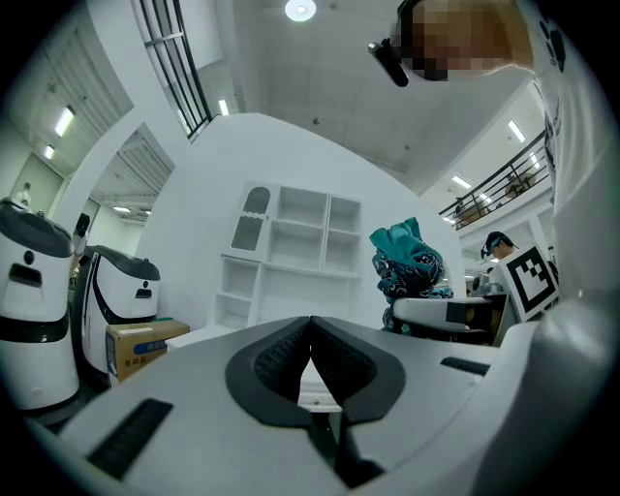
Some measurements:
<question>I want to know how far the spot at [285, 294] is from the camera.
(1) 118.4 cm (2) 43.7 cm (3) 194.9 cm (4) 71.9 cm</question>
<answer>(1) 118.4 cm</answer>
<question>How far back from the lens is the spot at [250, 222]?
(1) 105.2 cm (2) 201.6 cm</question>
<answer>(1) 105.2 cm</answer>
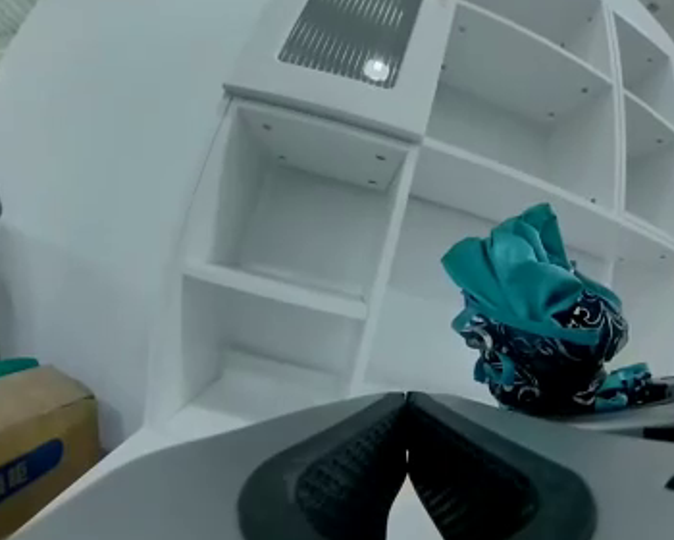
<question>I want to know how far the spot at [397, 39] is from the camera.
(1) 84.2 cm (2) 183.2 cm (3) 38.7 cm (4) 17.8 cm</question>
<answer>(3) 38.7 cm</answer>
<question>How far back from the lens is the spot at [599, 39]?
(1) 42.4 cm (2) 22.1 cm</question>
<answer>(1) 42.4 cm</answer>
